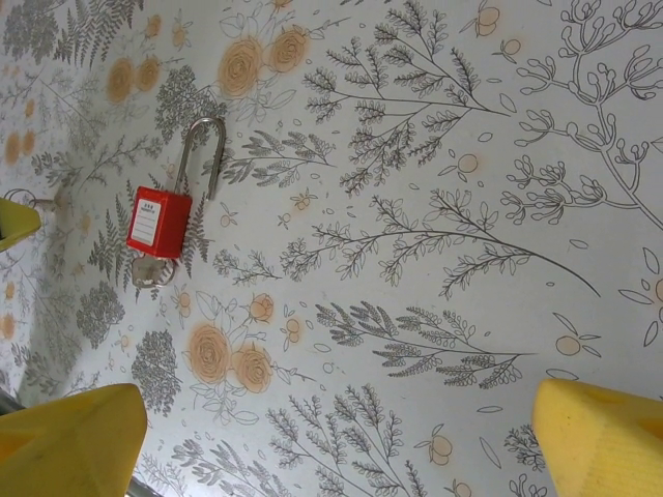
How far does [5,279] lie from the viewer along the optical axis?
17.72 inches

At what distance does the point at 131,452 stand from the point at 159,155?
270mm

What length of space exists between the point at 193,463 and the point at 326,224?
0.19 m

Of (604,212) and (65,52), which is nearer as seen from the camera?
(604,212)

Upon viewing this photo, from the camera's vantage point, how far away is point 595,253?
6.31 inches

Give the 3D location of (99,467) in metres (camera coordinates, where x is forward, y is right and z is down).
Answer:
(0.077, -0.045, 0.042)

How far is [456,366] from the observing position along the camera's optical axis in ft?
0.61

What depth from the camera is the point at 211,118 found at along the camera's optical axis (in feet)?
0.90

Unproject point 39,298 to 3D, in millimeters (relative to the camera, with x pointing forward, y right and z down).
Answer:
(404, -298, 51)

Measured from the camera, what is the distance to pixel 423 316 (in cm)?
19.6

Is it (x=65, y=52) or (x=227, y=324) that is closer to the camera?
(x=227, y=324)

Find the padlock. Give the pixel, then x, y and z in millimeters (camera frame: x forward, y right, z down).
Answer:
(157, 220), at (276, -121, -19)

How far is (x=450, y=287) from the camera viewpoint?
190 millimetres

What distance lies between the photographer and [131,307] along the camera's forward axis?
322mm

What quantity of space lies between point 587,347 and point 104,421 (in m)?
0.17

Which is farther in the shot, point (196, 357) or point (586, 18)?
point (196, 357)

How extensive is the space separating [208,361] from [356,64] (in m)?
0.21

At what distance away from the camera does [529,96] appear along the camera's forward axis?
17.6 centimetres
